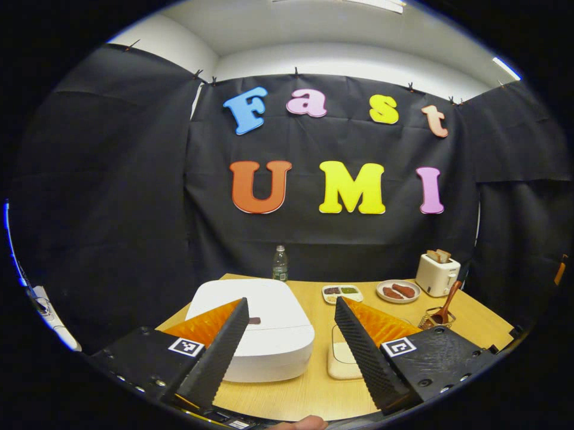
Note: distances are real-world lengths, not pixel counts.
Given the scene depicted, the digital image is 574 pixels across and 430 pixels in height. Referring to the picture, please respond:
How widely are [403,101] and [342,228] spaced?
94.5 centimetres

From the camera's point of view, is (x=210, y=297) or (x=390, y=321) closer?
(x=390, y=321)

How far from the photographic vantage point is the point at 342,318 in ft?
0.381

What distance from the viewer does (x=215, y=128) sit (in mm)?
891

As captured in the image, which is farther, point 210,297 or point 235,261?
point 235,261

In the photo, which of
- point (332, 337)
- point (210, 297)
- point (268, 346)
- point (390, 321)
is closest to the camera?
point (390, 321)

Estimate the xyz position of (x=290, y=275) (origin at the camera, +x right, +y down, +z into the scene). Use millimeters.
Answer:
(13, 331, 885)

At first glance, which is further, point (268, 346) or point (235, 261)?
point (235, 261)

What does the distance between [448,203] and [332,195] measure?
664mm

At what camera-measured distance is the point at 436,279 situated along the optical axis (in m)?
0.499

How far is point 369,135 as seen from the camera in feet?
2.715

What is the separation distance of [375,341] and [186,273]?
1.019 metres

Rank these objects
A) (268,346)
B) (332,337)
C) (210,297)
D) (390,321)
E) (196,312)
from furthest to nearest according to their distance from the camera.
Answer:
(332,337) → (210,297) → (196,312) → (268,346) → (390,321)

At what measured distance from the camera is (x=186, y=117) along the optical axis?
2.639 ft

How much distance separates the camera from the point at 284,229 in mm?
883

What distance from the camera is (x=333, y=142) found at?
861mm

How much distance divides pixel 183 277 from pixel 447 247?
56.21 inches

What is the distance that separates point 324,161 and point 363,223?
39.1 centimetres

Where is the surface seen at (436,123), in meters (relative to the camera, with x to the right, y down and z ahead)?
(0.858, -0.619, 0.729)

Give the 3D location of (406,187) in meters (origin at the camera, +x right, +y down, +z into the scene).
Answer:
(0.601, -0.164, 0.822)

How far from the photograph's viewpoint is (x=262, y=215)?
884mm

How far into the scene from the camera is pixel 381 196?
0.852 metres

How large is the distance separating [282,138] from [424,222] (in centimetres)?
88.4
